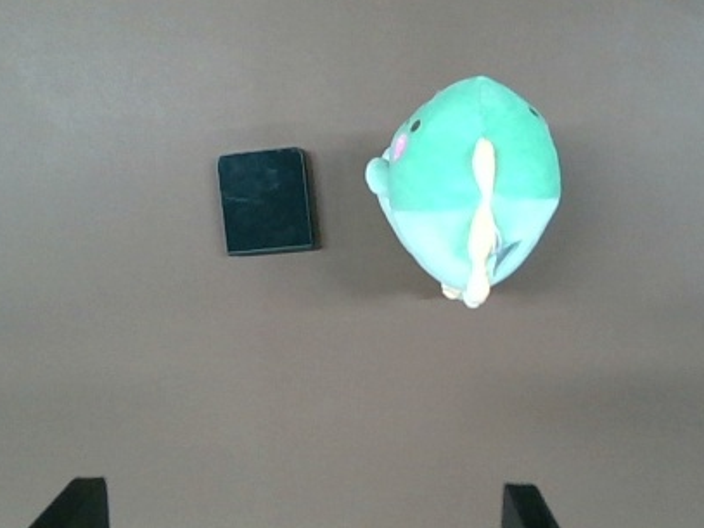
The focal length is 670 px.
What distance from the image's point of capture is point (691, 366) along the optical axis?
55.2cm

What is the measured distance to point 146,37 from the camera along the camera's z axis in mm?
551

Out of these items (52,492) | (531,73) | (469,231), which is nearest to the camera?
(469,231)

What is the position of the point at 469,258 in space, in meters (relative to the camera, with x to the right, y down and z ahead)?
(0.067, -0.003, 0.381)

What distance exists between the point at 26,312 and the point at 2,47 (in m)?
0.228

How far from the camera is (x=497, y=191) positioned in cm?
36.7

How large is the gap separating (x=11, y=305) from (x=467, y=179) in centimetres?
43.8

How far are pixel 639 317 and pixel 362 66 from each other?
0.307 meters

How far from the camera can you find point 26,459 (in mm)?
614

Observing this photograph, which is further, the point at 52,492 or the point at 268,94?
the point at 52,492

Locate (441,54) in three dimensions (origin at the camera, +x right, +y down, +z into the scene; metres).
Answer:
(0.072, -0.168, 0.533)

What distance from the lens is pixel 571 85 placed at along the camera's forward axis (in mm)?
529

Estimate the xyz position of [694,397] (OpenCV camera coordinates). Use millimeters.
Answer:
(286, 111, 555)

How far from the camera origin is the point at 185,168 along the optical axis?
1.850 feet

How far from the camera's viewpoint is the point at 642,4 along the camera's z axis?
51.6 cm

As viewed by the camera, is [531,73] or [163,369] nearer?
[531,73]

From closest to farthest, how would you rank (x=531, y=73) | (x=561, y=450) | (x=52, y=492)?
1. (x=531, y=73)
2. (x=561, y=450)
3. (x=52, y=492)

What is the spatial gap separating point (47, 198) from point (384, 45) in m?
0.315

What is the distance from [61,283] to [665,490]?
0.551m

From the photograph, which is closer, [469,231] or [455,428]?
[469,231]

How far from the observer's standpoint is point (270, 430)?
59.1cm

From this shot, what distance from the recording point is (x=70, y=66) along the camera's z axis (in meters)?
0.559

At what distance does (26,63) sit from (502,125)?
1.366ft
